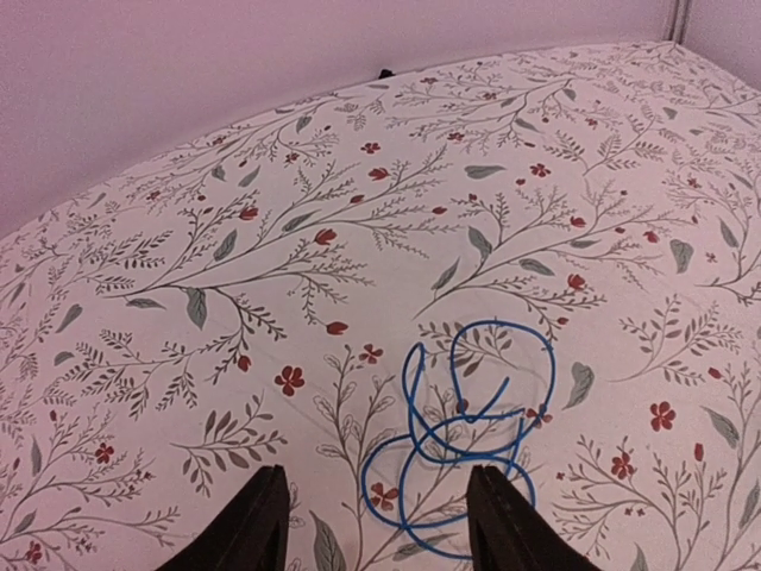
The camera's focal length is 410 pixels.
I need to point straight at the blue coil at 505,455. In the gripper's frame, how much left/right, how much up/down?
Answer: You'd move 59 millimetres to the right and 59 millimetres down.
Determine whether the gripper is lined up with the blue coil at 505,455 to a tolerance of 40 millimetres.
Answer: No.
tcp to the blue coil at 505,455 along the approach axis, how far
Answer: Estimated 56 millimetres.
